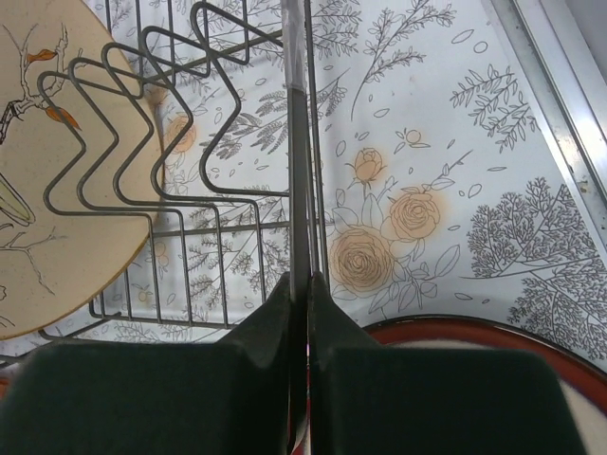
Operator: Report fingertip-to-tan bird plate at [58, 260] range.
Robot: 18.0 cm
